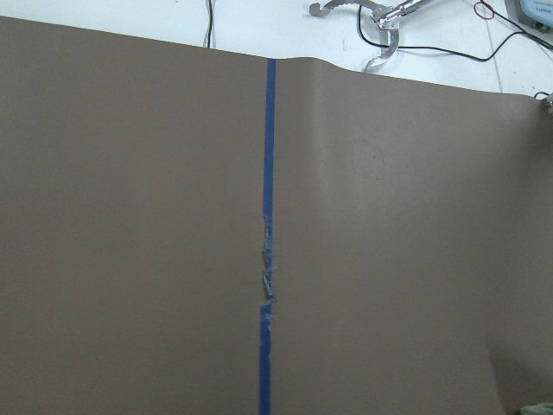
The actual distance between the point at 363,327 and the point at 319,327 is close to 43 mm.
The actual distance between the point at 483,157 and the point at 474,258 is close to 128 mm.
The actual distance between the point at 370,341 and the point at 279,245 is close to 124 mm.
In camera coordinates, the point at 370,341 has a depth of 378 mm.
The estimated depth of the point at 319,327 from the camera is 374 mm.
